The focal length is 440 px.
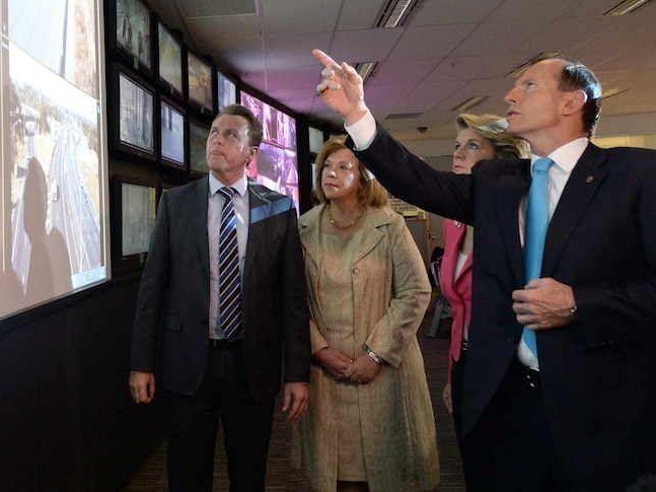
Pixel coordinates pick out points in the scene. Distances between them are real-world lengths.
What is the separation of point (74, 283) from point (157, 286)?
487 millimetres

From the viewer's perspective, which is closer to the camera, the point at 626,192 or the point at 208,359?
the point at 626,192

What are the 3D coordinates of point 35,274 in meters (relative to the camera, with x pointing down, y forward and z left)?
(0.09, 1.34, 0.91)

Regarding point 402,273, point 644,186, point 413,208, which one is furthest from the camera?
point 413,208

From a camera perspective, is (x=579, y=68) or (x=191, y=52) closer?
(x=579, y=68)

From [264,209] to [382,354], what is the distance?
637 millimetres

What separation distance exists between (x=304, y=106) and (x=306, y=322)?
5.91 m

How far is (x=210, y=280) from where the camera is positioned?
1.39 m

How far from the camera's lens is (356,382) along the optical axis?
1563 millimetres

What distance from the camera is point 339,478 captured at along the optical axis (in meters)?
1.55

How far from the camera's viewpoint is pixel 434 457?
5.21ft

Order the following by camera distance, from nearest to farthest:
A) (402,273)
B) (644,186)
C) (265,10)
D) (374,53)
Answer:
(644,186) < (402,273) < (265,10) < (374,53)

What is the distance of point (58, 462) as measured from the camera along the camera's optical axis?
1.59 m

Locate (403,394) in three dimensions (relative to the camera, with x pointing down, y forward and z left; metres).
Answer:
(0.52, 1.58, -0.26)

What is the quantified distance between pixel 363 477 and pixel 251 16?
3686 mm

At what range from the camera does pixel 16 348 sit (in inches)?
53.6

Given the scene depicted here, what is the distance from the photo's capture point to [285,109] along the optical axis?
687 cm

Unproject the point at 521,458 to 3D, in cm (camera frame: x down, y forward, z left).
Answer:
(49, 104, -44)

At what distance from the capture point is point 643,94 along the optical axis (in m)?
7.41

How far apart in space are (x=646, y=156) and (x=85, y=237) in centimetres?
183

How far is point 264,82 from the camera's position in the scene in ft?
18.5

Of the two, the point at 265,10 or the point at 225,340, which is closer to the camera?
the point at 225,340

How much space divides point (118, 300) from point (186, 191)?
3.59 ft
